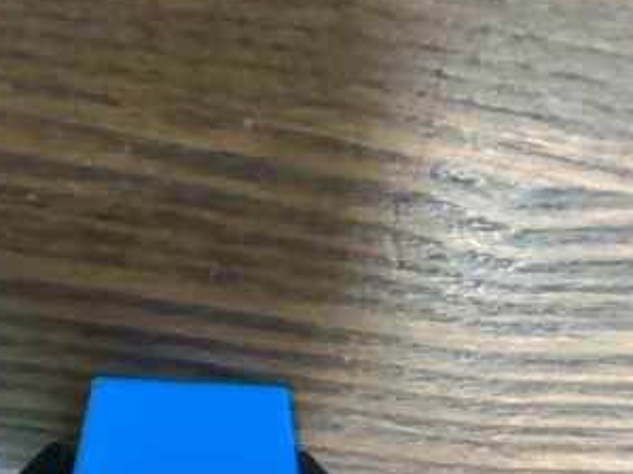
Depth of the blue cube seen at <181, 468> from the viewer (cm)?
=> 7.6
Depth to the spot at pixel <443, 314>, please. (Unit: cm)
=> 9.0
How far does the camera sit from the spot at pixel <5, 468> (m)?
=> 0.093
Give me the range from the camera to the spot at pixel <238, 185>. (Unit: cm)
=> 7.7
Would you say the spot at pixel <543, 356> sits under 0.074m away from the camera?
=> no
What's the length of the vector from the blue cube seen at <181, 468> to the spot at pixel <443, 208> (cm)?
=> 4.2
